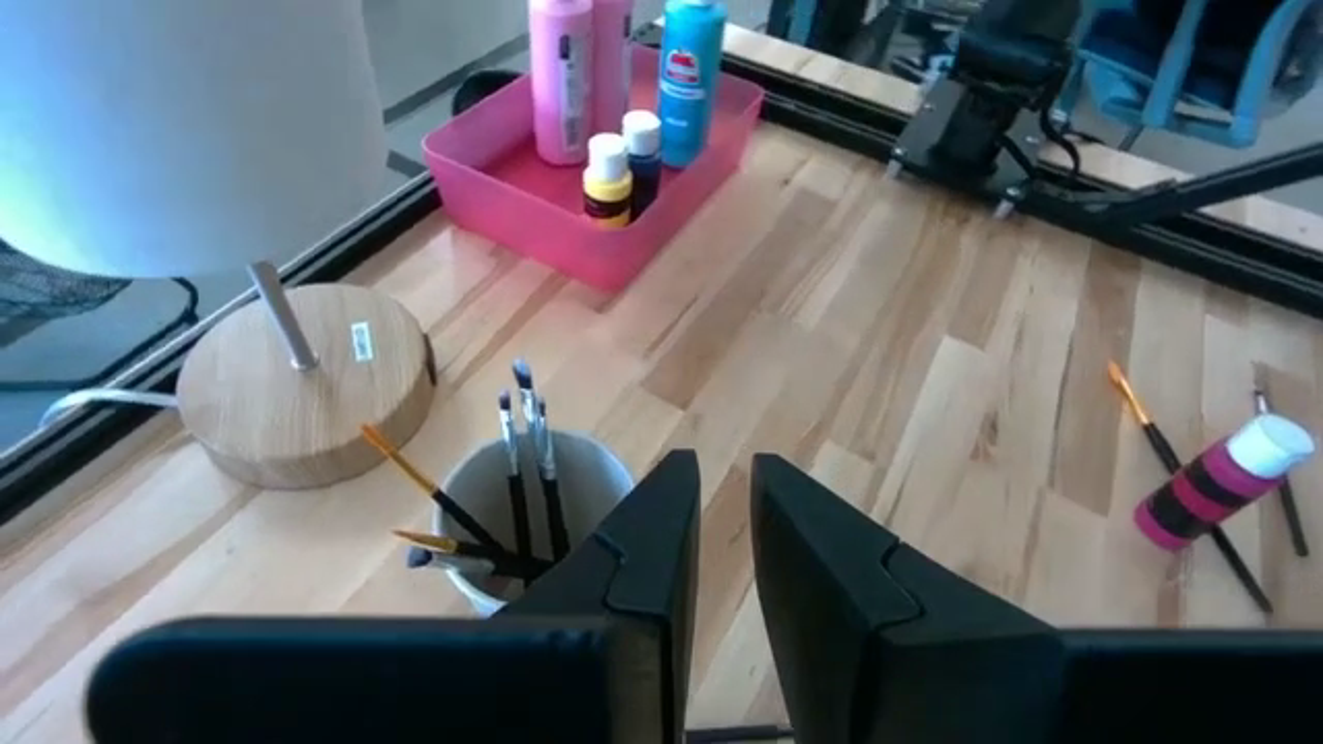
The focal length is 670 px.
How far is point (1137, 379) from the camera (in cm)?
49.9
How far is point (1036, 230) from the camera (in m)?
0.610
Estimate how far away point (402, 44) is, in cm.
258.5
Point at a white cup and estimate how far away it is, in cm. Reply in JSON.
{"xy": [594, 476], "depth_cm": 29.8}
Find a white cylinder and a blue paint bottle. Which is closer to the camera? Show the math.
White cylinder: pixel (195, 133), depth ≈ 22.1 cm
Blue paint bottle: pixel (691, 65), depth ≈ 54.6 cm
Comparison: 22.1 < 54.6
Closer to the camera: white cylinder
